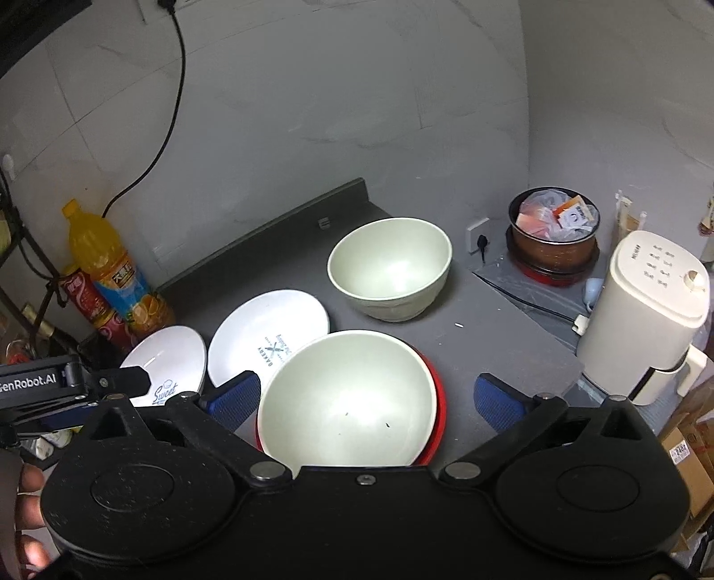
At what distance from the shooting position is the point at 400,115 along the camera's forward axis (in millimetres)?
568

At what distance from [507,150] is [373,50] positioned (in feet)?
1.53

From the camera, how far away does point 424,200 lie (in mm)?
715

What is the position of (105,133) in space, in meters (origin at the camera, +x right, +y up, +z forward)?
(-0.388, 0.236, 0.327)

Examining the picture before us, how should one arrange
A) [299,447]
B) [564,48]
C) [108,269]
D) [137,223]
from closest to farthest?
1. [299,447]
2. [108,269]
3. [137,223]
4. [564,48]

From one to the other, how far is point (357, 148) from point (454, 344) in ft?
1.32

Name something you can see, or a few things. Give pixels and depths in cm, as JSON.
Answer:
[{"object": "tabletop", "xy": [482, 339], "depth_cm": 35.4}]

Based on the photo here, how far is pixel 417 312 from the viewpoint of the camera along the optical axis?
1.238 ft

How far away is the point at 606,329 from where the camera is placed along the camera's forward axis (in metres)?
0.42

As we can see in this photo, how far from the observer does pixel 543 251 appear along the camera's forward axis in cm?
63.0

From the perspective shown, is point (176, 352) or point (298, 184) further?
point (298, 184)

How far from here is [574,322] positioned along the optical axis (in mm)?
564

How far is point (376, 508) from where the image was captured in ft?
0.15

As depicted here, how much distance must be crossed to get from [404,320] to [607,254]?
0.61 metres

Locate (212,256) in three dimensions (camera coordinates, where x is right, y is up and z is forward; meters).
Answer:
(-0.275, 0.064, 0.532)

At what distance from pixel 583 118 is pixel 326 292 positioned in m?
0.72

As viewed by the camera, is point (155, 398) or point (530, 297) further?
point (530, 297)

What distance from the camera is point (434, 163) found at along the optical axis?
2.210ft
